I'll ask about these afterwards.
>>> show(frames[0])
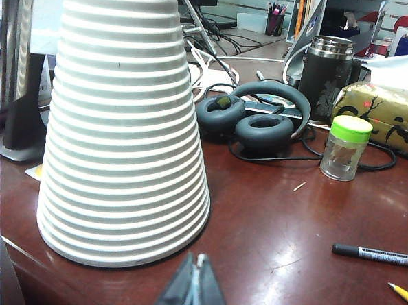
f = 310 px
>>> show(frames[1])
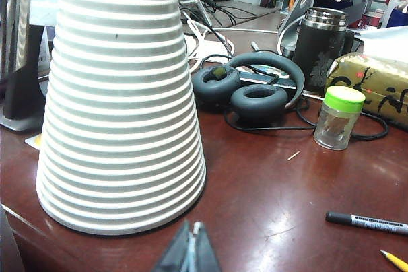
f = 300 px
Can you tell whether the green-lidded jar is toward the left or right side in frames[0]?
right

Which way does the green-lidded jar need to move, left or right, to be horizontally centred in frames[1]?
left

